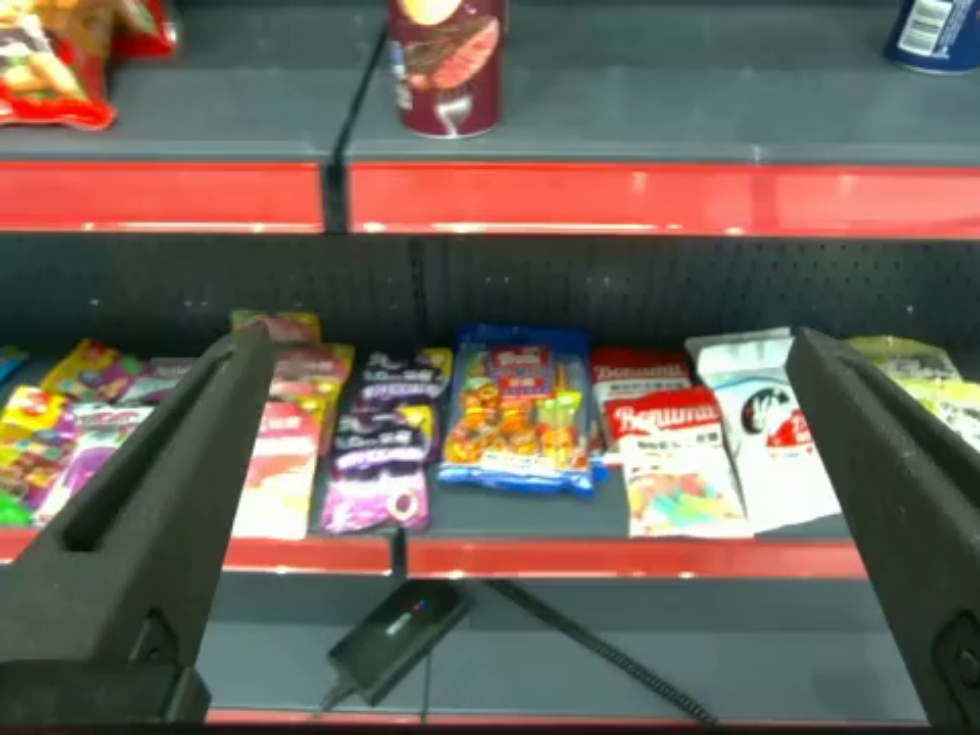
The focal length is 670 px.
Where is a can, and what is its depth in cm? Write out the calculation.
Location: (456, 101)
Endpoints: (393, 69), (501, 69)
Size in pixels = 501 − 393 = 108 px
Real size ≈ 6.3 cm
Depth = focal length × real size / size in pixels = 670 × 6.3 / 108 = 39.1 cm
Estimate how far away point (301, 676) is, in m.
0.961
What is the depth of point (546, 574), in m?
0.696
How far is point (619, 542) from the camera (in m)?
0.681
